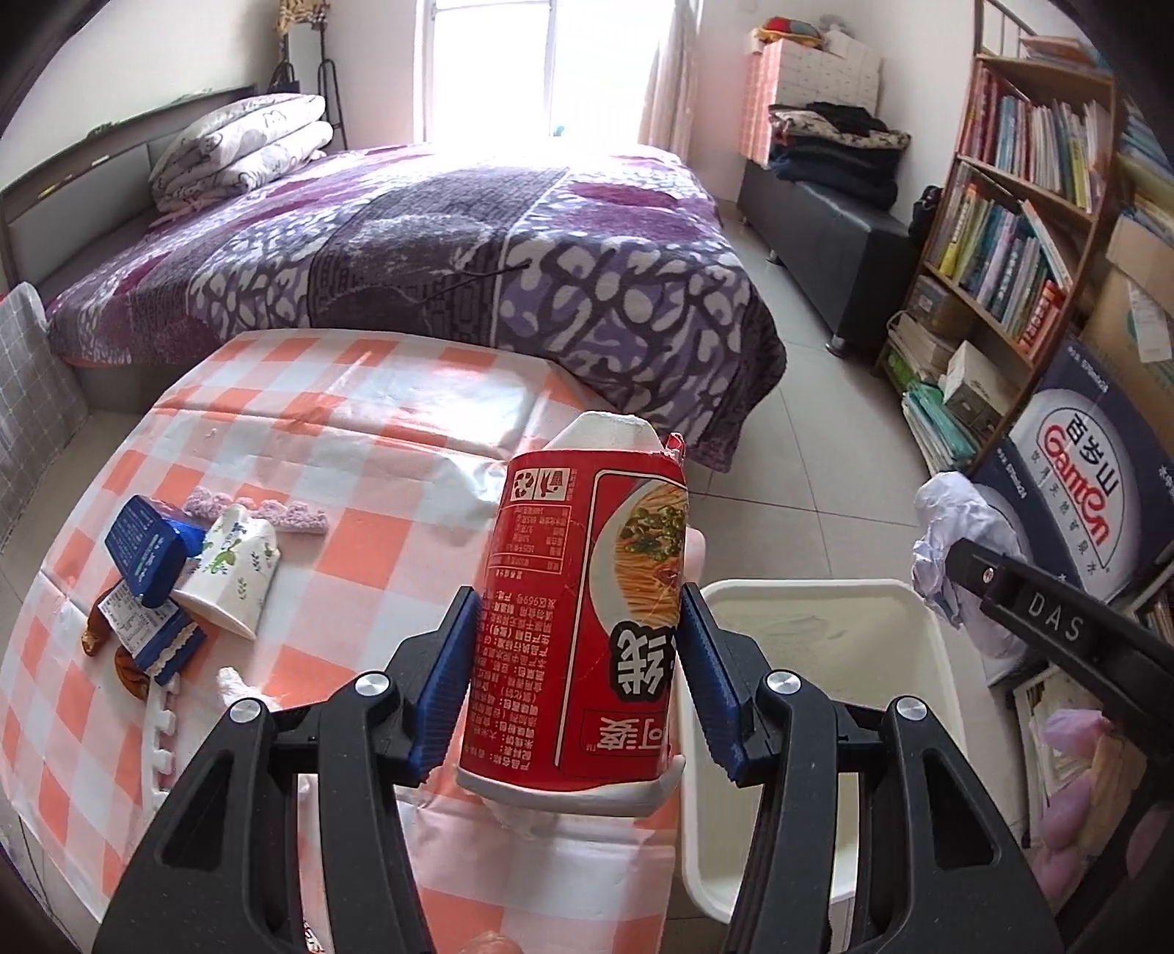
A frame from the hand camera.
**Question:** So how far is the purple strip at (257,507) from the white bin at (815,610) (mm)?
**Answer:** 438 millimetres

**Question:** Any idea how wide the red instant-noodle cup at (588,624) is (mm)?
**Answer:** 46 millimetres

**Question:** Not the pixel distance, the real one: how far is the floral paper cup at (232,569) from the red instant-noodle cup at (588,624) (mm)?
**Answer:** 252 millimetres

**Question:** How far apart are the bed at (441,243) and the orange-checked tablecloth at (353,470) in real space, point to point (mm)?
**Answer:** 298 millimetres

